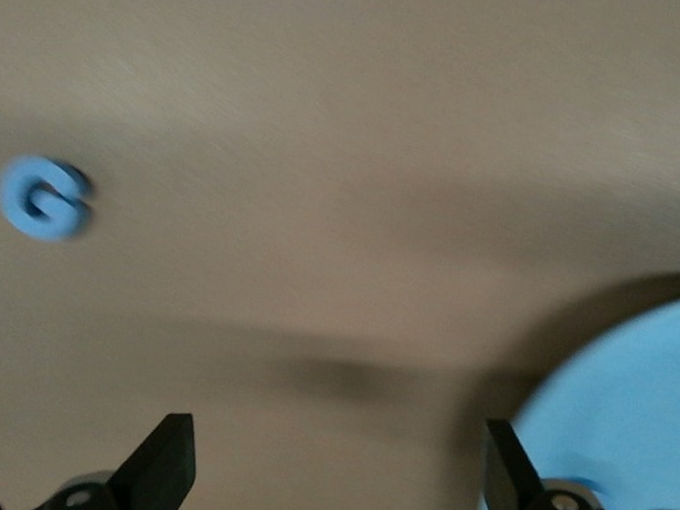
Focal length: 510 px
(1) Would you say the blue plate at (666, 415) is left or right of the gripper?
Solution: Right.
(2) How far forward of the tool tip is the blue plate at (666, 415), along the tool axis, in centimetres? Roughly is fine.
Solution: 4 centimetres.
